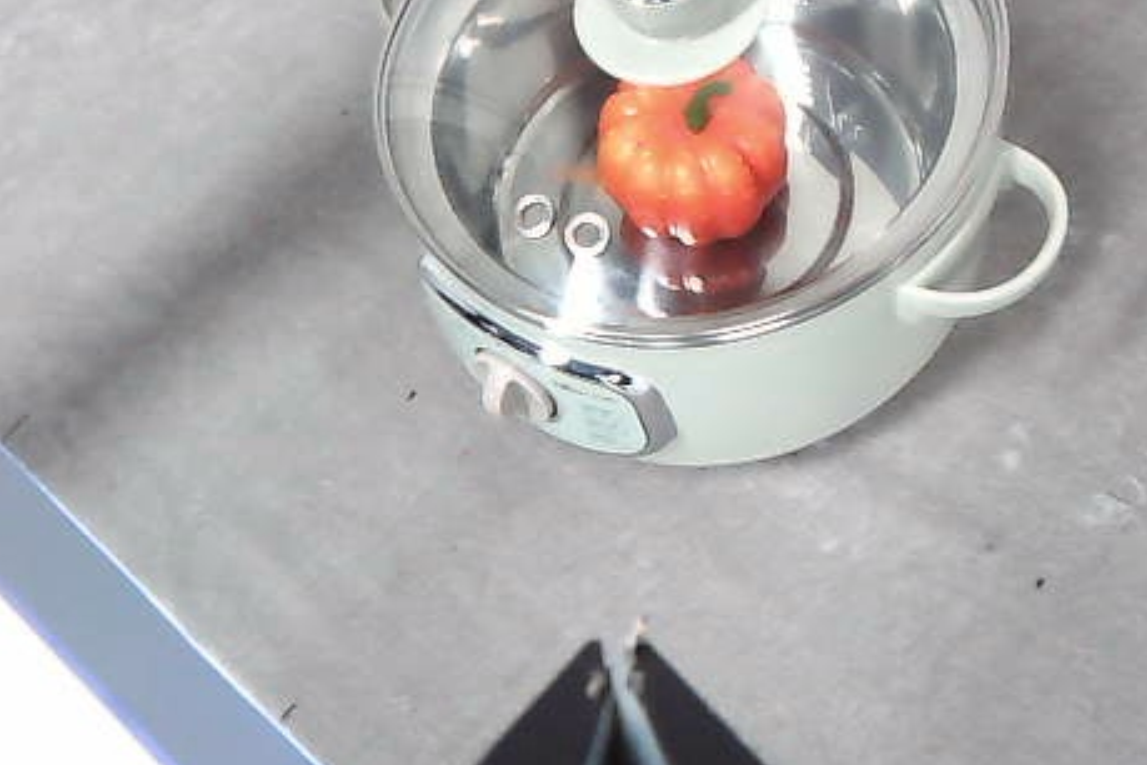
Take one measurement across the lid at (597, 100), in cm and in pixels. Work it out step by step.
Actual span ≈ 24.1 cm
Edge pixels: (378, 100), (1003, 100)
Span in pixels = 1003 - 378 = 625 px
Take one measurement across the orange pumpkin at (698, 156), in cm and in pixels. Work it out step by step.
Actual span ≈ 8.0 cm
Edge pixels: (598, 176), (782, 140)
Span in pixels = √((782 - 598)² + (176 - 140)²) = 187 px
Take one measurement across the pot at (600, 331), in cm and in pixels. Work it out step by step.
Actual span ≈ 22.3 cm
Edge pixels: (421, 236), (1004, 49)
Span in pixels = √((1004 - 421)² + (236 - 49)²) = 612 px
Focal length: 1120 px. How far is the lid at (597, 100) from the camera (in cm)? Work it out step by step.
Depth = focal length × actual span / span in pixels = 1120 × 24.1 / 625 = 43.2 cm
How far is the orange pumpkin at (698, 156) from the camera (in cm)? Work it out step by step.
Depth = focal length × actual span / span in pixels = 1120 × 8.0 / 187 = 47.9 cm
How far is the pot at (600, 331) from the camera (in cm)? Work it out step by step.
Depth = focal length × actual span / span in pixels = 1120 × 22.3 / 612 = 40.8 cm
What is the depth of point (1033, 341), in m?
0.51
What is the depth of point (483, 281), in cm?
41.1
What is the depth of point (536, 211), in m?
0.52
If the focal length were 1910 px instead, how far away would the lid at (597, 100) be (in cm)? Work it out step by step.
Depth = focal length × actual span / span in pixels = 1910 × 24.1 / 625 = 73.6 cm
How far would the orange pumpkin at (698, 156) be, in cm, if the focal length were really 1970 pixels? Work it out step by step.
Depth = focal length × actual span / span in pixels = 1970 × 8.0 / 187 = 84.3 cm
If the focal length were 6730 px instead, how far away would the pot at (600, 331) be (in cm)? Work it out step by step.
Depth = focal length × actual span / span in pixels = 6730 × 22.3 / 612 = 245.2 cm
